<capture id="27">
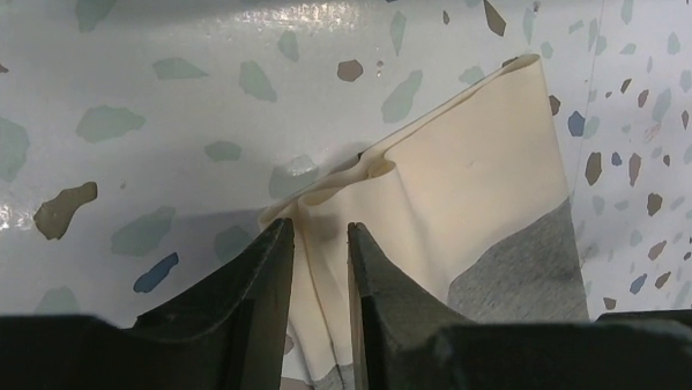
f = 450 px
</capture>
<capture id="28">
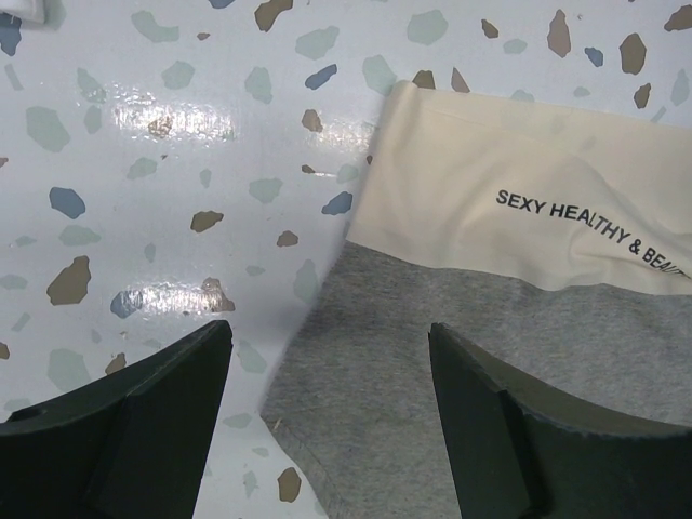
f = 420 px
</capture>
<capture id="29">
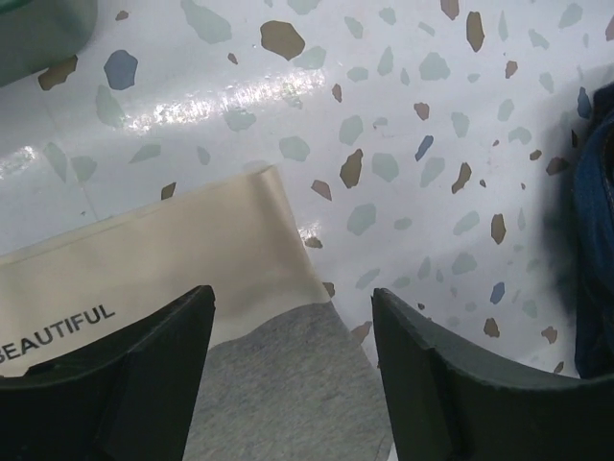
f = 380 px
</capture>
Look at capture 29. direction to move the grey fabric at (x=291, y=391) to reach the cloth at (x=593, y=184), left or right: right
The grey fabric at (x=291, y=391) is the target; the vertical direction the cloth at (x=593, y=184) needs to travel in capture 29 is down.
